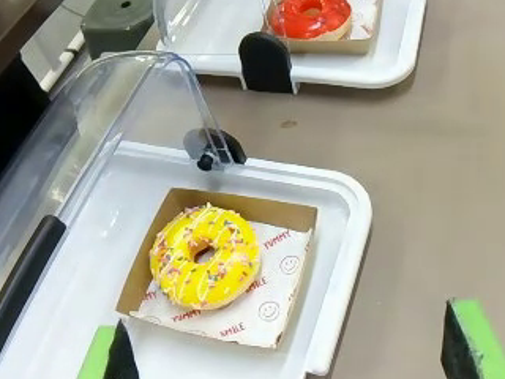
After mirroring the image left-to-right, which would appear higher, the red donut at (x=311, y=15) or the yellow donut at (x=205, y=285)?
the red donut
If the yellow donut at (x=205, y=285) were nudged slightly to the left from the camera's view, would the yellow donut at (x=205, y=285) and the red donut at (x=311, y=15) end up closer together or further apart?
further apart
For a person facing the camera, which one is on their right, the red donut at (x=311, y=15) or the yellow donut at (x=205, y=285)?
the yellow donut
